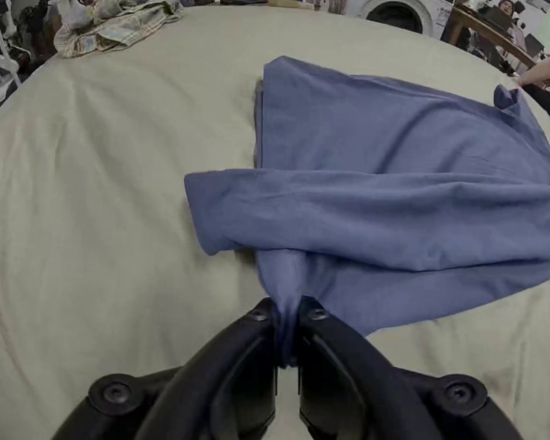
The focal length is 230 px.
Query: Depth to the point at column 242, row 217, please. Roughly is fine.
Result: I'd say 14 cm.
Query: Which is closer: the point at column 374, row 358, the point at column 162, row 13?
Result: The point at column 374, row 358, it seems.
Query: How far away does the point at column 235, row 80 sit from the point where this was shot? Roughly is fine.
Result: The point at column 235, row 80 sits about 25 cm away.
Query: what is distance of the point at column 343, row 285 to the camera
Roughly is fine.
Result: Around 14 cm.
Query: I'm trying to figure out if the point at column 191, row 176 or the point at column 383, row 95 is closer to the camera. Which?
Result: Looks like the point at column 191, row 176.
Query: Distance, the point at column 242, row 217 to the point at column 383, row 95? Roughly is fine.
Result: Around 22 cm, point to point.
